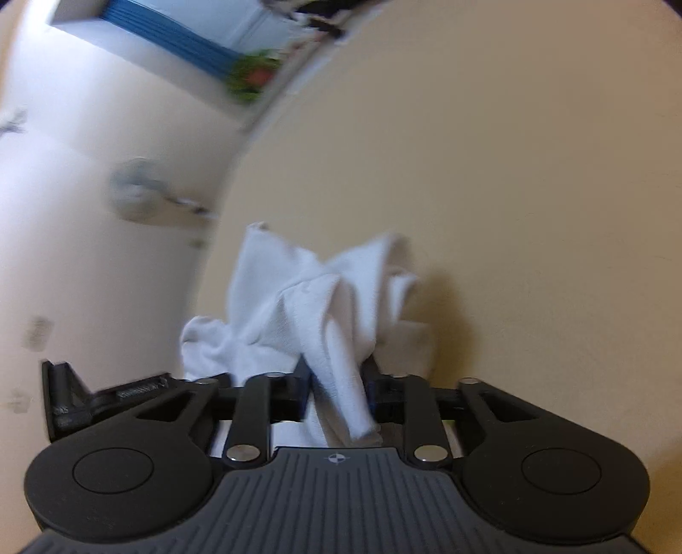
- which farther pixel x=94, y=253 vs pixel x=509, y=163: pixel x=94, y=253
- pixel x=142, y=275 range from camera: 6 feet
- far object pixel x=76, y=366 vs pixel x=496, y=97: pixel x=76, y=366
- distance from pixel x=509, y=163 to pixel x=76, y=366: 6 feet
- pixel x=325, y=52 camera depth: 5 feet
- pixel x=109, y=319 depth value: 5 feet
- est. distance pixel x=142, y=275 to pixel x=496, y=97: 7 feet
